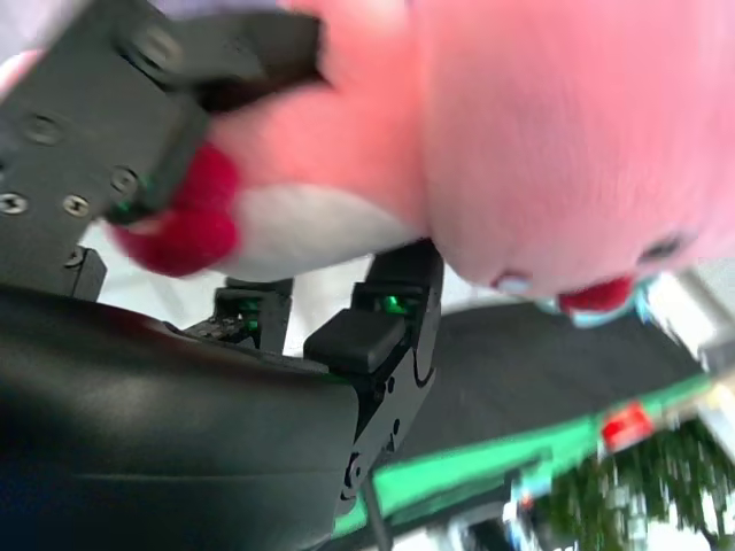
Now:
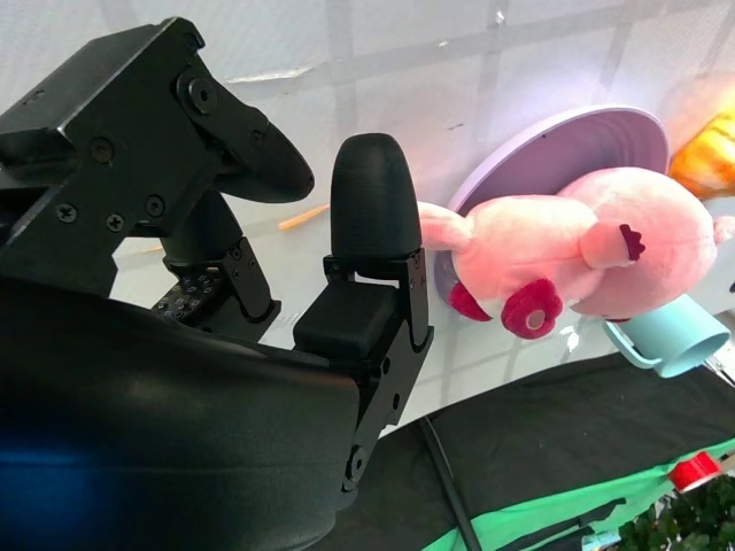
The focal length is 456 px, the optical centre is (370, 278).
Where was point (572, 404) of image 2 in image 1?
[501, 351]
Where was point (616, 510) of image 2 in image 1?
[544, 460]
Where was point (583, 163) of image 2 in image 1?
out of view
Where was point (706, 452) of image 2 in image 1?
[639, 405]
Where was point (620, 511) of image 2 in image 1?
[549, 460]
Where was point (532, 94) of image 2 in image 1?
out of view
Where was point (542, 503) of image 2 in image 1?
[456, 457]
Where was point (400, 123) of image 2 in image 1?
out of view
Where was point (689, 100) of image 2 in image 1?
out of view
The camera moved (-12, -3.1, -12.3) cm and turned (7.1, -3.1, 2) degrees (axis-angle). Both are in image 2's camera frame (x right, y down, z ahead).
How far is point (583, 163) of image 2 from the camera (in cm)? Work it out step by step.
Same point in image 1: out of view, so can't triangulate
Depth ≈ 32.8 cm
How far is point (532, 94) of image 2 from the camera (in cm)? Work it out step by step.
Same point in image 1: out of view, so can't triangulate
Depth ≈ 28.2 cm
